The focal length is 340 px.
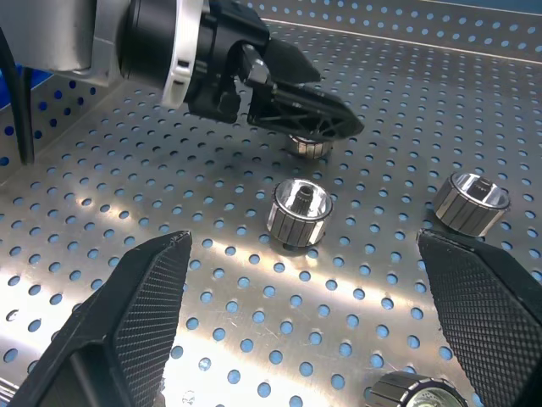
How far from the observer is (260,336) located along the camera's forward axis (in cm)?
17.5

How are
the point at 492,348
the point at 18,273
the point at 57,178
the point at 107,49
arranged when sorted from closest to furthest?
the point at 492,348 < the point at 107,49 < the point at 18,273 < the point at 57,178

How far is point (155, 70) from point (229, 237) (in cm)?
10.5

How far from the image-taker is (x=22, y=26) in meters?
0.14

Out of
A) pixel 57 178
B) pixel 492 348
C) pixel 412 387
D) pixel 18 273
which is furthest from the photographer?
pixel 57 178

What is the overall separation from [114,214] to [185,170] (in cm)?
6.0

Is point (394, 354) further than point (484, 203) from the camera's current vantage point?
No

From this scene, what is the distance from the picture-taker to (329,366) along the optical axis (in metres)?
0.17

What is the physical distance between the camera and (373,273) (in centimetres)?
20.0

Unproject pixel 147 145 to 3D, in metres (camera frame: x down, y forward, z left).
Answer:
(-0.046, 0.269, 0.096)

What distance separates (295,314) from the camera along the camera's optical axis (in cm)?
18.3

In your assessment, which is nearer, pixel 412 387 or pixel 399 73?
pixel 412 387

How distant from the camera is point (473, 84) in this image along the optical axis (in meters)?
0.34

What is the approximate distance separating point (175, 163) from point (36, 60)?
118mm

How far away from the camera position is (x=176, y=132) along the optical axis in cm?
28.1

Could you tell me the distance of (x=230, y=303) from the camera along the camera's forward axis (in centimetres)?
18.6

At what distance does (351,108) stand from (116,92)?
0.726ft

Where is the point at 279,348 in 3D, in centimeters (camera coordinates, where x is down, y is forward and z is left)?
(7.4, 17.1, -0.7)

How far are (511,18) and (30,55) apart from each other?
0.43 m

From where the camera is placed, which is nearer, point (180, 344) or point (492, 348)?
point (492, 348)

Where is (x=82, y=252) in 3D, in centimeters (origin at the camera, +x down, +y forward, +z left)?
(3.0, 20.4, 11.3)

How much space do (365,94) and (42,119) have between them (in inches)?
11.00

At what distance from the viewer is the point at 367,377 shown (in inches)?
6.41
